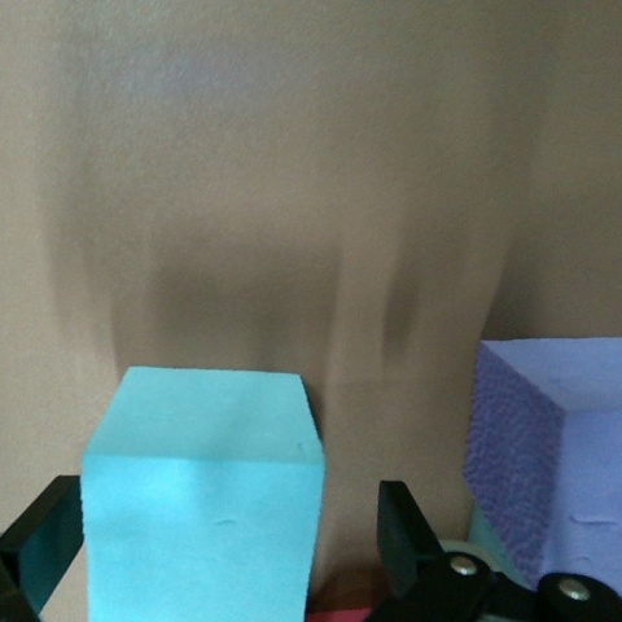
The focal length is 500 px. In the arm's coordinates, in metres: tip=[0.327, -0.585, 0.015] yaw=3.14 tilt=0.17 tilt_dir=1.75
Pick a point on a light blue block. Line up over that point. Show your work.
Light blue block: pixel (205, 463)
Spot straight below the gripper: (231, 506)
Error right in the picture ≈ -0.005 m
Error up in the picture ≈ 0.036 m
Picture right, in the arm's axes = (cos(yaw), sin(yaw)) = (cos(3.14), sin(3.14)) = (-1.000, 0.002)
Picture up, in the arm's axes = (-sin(yaw), cos(yaw)) = (-0.002, -1.000)
Move = error right * picture right + error up * picture up = -0.005 * (-1.000, 0.002) + 0.036 * (-0.002, -1.000) = (0.005, -0.036) m
Goal = tip + move = (0.327, -0.585) + (0.005, -0.036) = (0.332, -0.621) m
Length of the move = sqrt(0.005^2 + (-0.036)^2) = 0.036 m
Lined up before the move (within 0.02 m)? 0.036 >= 0.02, so no
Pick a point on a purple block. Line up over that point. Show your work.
Purple block: pixel (568, 469)
Spot straight below the gripper: (231, 506)
Error right in the picture ≈ 0.087 m
Error up in the picture ≈ 0.029 m
Picture right, in the arm's axes = (cos(yaw), sin(yaw)) = (cos(3.14), sin(3.14)) = (-1.000, 0.002)
Picture up, in the arm's axes = (-sin(yaw), cos(yaw)) = (-0.002, -1.000)
Move = error right * picture right + error up * picture up = 0.087 * (-1.000, 0.002) + 0.029 * (-0.002, -1.000) = (-0.087, -0.029) m
Goal = tip + move = (0.327, -0.585) + (-0.087, -0.029) = (0.240, -0.614) m
Length of the move = sqrt((-0.087)^2 + (-0.029)^2) = 0.092 m
Lined up before the move (within 0.02 m)? 0.092 >= 0.02, so no
